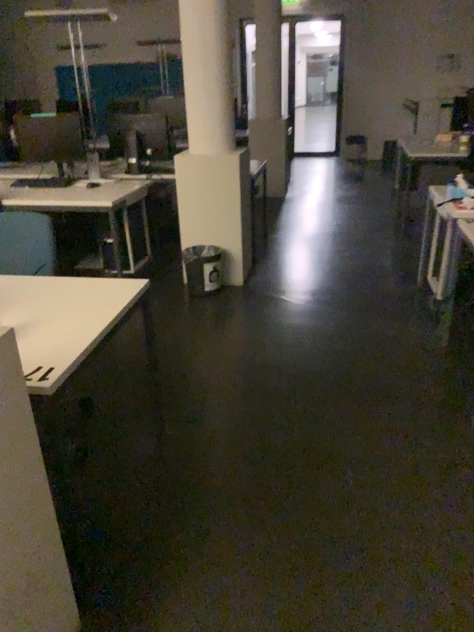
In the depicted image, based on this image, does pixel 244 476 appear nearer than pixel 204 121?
Yes

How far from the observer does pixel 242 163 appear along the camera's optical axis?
411 cm

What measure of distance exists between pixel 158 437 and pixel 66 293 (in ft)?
2.55

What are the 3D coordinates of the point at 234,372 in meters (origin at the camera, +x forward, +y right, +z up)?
(2.83, -0.01, -0.34)

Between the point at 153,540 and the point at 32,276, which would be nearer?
the point at 153,540

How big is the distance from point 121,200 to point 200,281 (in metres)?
0.80

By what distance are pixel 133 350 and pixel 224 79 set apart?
1.95m

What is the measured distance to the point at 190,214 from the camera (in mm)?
3900

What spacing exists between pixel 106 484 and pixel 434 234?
2338 mm

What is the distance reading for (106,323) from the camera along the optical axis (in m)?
1.73

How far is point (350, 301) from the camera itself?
11.9 feet

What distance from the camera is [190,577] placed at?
5.46 feet

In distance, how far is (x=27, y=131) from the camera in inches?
163

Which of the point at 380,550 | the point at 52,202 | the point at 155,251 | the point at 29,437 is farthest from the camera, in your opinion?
the point at 155,251

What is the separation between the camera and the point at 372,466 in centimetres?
211

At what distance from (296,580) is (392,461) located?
2.30ft

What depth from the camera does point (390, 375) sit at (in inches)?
108

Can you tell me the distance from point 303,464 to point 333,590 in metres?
0.58

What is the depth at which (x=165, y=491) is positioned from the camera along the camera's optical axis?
2020mm

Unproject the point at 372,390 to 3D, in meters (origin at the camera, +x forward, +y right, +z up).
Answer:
(2.62, 0.68, -0.40)

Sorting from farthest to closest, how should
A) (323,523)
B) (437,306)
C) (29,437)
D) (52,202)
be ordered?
(52,202), (437,306), (323,523), (29,437)

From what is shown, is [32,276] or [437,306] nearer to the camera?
[32,276]

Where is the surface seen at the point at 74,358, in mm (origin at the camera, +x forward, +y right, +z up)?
(1537, -471, -142)
